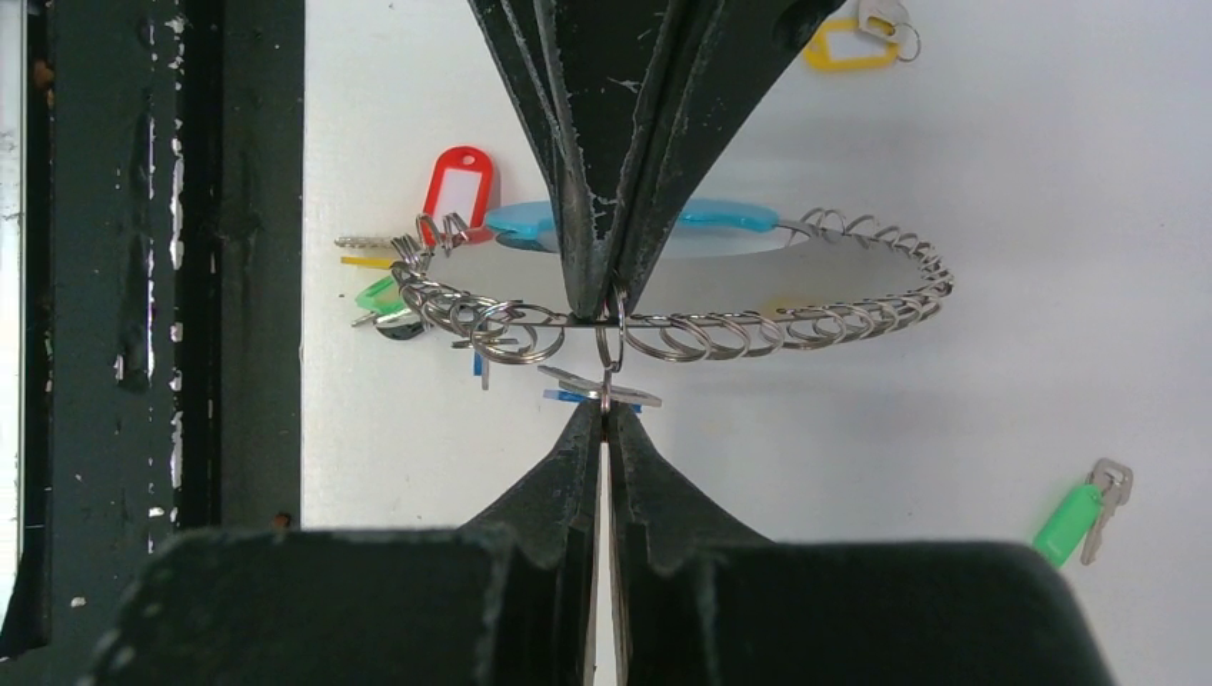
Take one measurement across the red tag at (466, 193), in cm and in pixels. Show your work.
True span ≈ 2.3 cm
Edges: (428, 193), (488, 194)
Span in pixels = √((488 − 428)² + (194 − 193)²) = 60 px
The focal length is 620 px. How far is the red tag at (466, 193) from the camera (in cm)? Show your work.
Depth = focal length × true span ÷ span in pixels = 620 × 2.3 ÷ 60 = 23.8 cm
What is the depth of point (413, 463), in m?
0.240
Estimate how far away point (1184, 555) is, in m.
0.313
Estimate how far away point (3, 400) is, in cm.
21.1
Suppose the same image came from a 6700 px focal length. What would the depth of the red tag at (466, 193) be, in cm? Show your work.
Depth = focal length × true span ÷ span in pixels = 6700 × 2.3 ÷ 60 = 256.8 cm
